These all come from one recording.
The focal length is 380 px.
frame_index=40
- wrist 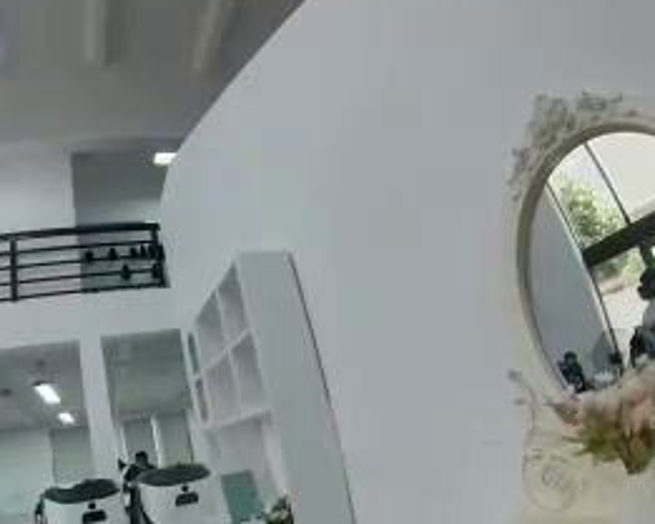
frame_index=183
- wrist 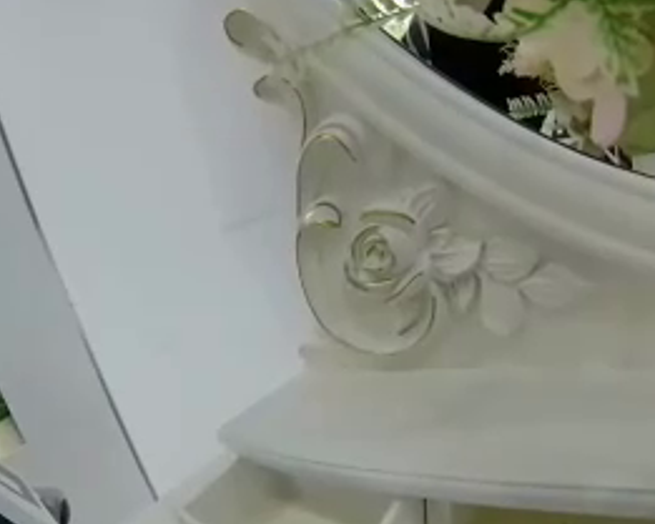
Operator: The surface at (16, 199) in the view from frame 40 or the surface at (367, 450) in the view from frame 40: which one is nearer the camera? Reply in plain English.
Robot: Looks like the surface at (367, 450) in the view from frame 40.
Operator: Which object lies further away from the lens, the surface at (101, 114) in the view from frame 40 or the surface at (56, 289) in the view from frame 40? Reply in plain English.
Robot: The surface at (101, 114) in the view from frame 40, it's more distant.
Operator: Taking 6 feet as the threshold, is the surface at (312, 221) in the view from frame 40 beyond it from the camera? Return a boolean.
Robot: False
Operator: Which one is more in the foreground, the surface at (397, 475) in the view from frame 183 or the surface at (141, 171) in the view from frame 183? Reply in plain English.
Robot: The closer one is the surface at (397, 475) in the view from frame 183.
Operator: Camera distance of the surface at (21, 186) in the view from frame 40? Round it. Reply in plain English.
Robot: About 11 feet from the camera.
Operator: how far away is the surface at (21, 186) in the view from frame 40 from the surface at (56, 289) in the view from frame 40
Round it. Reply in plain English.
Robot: Best guess: 5 feet.
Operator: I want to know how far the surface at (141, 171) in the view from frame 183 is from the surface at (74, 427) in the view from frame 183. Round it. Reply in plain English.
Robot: Estimated: 2 feet.
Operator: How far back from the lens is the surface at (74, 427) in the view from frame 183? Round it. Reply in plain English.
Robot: That's 2 feet.
